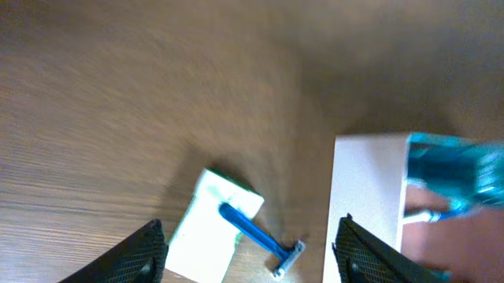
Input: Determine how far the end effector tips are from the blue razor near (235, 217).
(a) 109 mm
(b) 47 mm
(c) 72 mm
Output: (a)
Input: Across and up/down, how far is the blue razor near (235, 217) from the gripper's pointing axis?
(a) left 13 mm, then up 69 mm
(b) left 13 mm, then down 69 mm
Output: (b)
